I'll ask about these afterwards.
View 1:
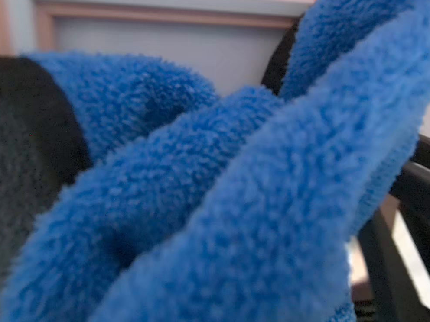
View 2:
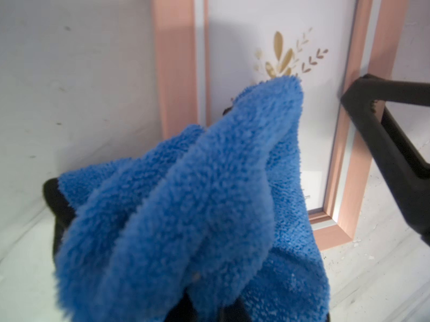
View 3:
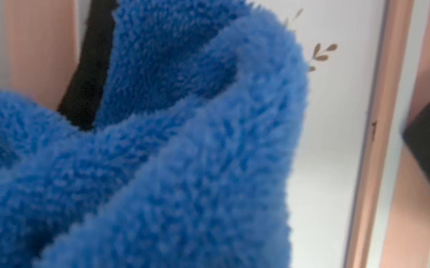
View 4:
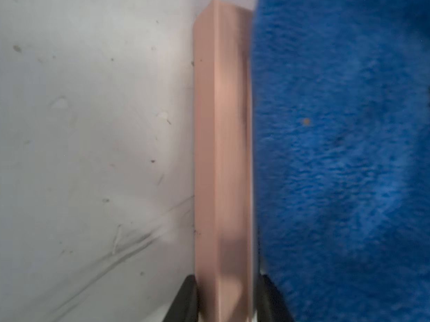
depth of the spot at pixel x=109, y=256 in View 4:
0.09 m
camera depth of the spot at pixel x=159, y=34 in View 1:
0.09 m
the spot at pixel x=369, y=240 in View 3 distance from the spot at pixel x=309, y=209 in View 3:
0.03 m
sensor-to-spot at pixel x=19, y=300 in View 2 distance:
0.11 m
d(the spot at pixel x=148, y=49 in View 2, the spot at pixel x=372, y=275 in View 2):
0.30 m
